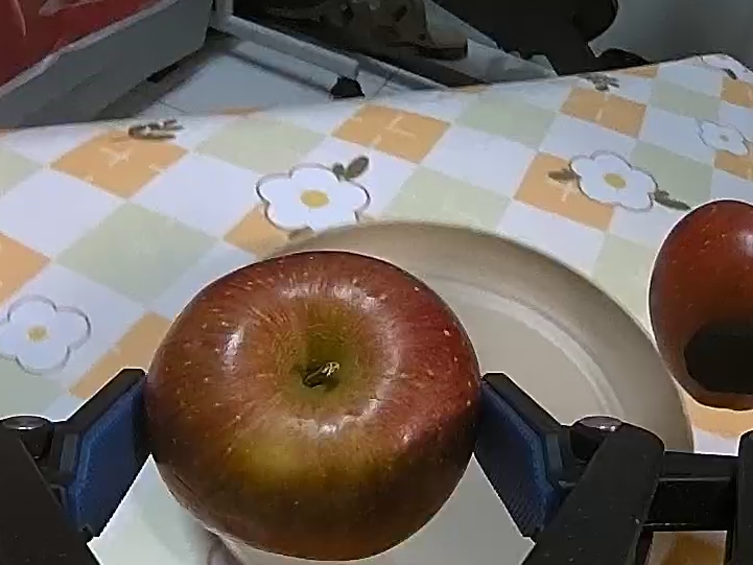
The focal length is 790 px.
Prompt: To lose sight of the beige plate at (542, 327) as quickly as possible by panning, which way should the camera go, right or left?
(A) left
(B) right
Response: A

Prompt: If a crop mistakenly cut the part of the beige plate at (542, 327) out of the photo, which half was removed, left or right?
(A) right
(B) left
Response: A

